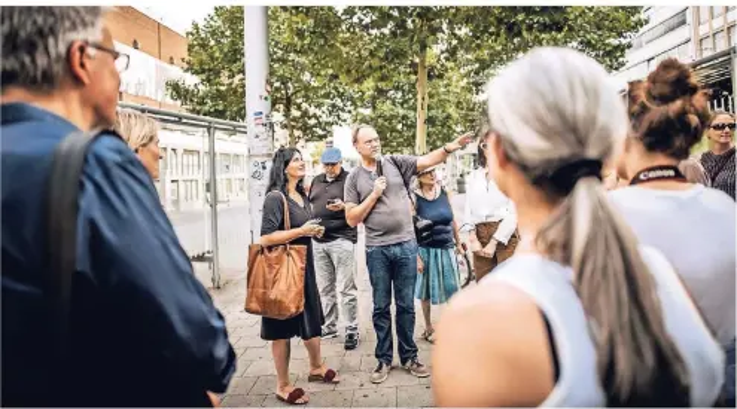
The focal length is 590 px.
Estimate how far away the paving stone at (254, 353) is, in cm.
541.6
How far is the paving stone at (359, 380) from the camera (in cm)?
453.9
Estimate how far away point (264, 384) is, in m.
4.523
